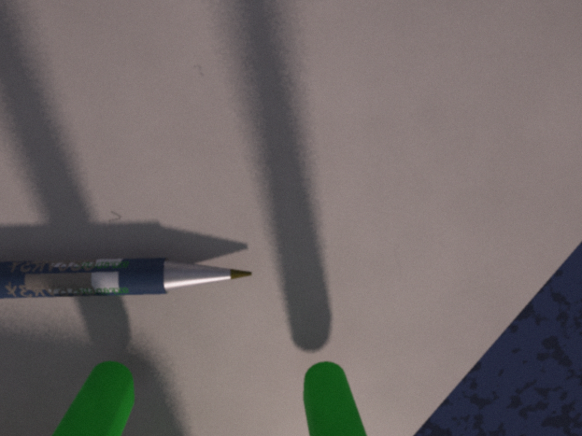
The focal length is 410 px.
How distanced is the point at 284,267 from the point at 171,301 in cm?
4.0

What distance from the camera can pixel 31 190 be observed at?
12.3 cm

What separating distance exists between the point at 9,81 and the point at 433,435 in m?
0.193

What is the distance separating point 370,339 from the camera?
149mm

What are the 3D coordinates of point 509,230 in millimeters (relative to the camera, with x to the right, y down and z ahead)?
(72, 4, 142)

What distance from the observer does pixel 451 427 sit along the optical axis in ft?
0.542

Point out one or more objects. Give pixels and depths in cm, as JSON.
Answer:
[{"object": "marker", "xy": [37, 279], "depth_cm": 12.0}]

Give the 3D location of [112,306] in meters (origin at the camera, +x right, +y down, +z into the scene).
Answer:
(-0.061, 0.030, 0.136)

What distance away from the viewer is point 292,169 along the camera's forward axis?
0.129 metres

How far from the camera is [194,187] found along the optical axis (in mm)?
128

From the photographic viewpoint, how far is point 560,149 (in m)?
0.136

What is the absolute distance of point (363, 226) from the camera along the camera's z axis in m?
0.137

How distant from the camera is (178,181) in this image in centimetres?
12.7

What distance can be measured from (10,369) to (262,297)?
9.4cm

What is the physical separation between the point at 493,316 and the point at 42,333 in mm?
159
